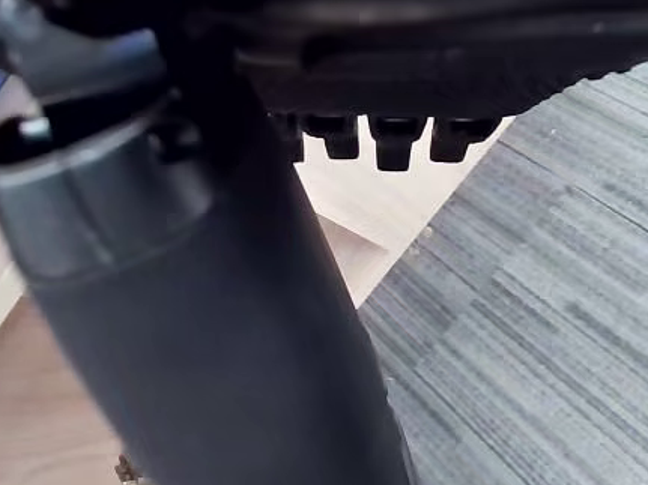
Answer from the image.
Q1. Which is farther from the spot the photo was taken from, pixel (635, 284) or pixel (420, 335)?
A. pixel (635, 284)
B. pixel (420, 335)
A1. B

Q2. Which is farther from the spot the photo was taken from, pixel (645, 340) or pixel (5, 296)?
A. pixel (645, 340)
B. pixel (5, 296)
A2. A

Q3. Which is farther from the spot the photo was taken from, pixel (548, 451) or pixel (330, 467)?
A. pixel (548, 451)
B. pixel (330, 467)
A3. A

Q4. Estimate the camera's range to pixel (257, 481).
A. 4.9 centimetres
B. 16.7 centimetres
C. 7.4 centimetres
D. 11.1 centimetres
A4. C

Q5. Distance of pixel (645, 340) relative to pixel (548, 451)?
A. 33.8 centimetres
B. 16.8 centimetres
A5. B

